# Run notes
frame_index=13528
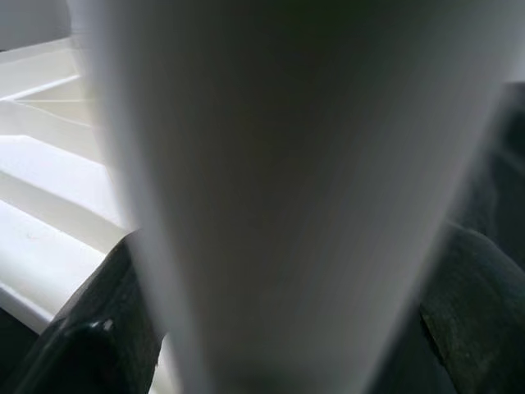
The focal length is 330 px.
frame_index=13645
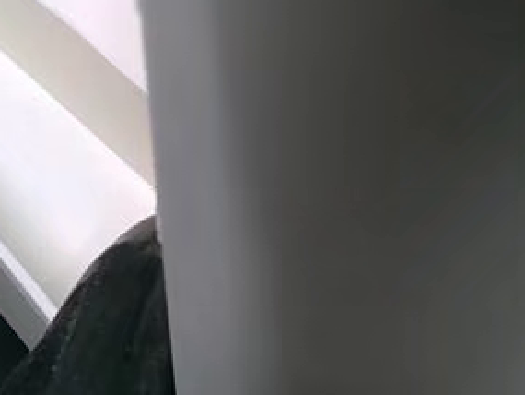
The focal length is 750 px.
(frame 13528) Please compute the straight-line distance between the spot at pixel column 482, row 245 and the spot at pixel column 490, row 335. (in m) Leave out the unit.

0.018

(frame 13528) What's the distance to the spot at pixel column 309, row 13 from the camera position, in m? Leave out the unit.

0.084

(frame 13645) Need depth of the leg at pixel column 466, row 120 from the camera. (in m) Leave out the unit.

0.050

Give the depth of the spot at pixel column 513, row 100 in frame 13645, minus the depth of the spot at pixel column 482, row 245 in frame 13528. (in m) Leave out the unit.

-0.022

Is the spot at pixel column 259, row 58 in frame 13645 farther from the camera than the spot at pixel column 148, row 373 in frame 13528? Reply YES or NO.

NO.

